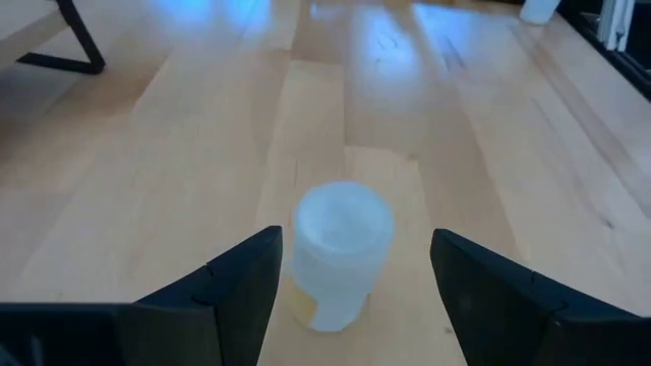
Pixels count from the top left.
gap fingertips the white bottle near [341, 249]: 0.015 m
